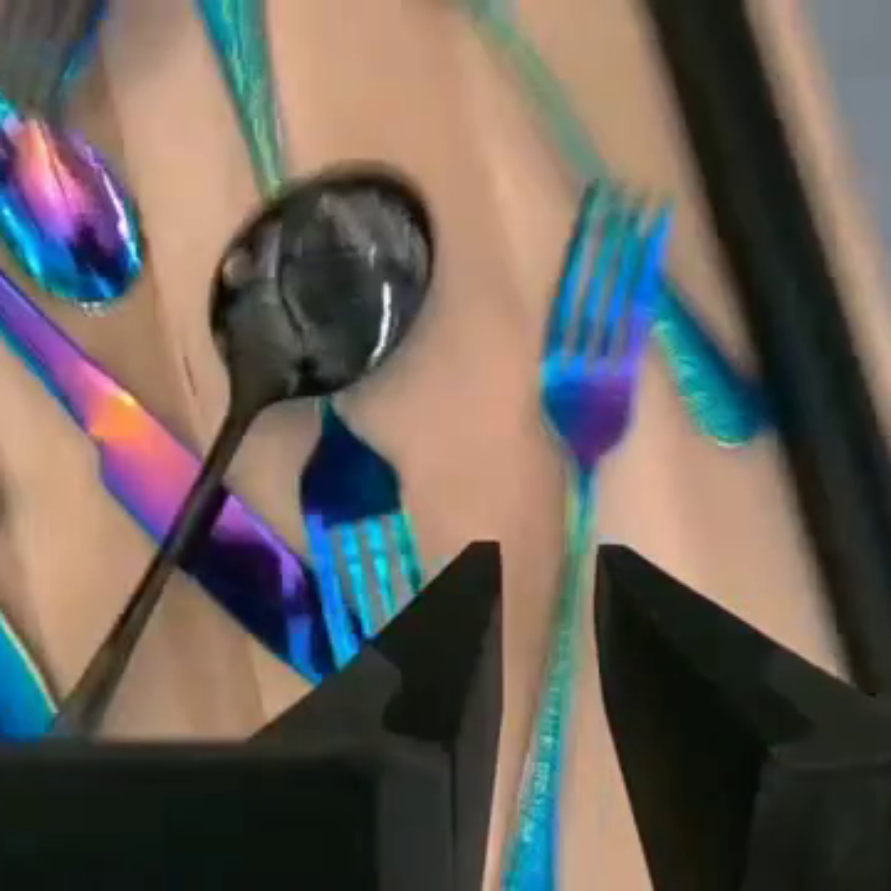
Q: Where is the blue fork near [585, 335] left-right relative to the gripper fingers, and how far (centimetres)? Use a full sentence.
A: The left-right offset of the blue fork near [585, 335] with respect to the end effector is 1.7 cm right.
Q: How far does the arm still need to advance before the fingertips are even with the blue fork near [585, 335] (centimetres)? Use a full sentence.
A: The approach depth from the fingertips to the blue fork near [585, 335] is about 10.9 cm.
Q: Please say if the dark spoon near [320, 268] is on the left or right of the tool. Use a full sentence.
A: For alignment with the dark spoon near [320, 268], the direction of travel is left.
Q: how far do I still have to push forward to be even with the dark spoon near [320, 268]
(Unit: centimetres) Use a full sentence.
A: The gripper's remaining advance to be level with the dark spoon near [320, 268] is 10.4 cm.
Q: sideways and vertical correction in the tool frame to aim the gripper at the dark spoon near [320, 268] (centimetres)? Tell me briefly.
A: The gripper should go 4.9 cm left and 2.6 cm up.
